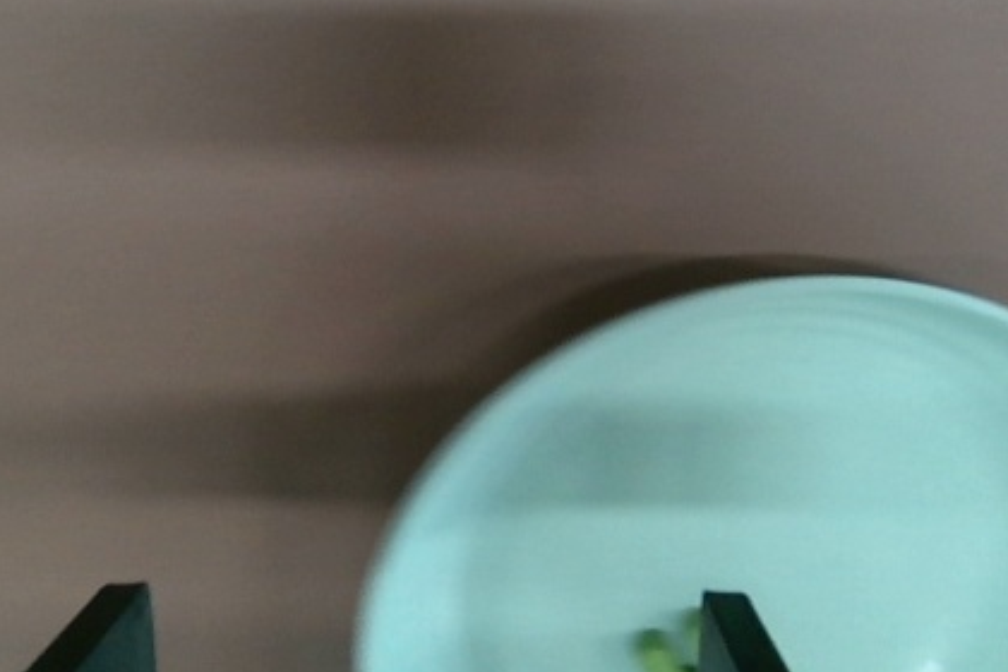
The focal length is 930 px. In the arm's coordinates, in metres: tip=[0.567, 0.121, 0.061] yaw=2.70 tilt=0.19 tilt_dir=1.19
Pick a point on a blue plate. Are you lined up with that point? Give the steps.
Blue plate: at (951, 510)
Going straight down, the gripper lands at: (442, 478)
Offset right in the picture ~ 0.128 m
Offset up in the picture ~ -0.023 m
Picture right, in the arm's axes = (cos(yaw), sin(yaw)) = (cos(2.70), sin(2.70)) = (-0.904, 0.427)
Picture up, in the arm's axes = (-sin(yaw), cos(yaw)) = (-0.427, -0.904)
Move = offset right * picture right + offset up * picture up = 0.128 * (-0.904, 0.427) + (-0.023) * (-0.427, -0.904) = (-0.106, 0.075) m
New position = tip + move = (0.567, 0.121) + (-0.106, 0.075) = (0.461, 0.196) m
Length of the move = sqrt((-0.106)**2 + 0.075**2) = 0.130 m
Lined up (within 0.02 m)? 0.130 >= 0.02, so no
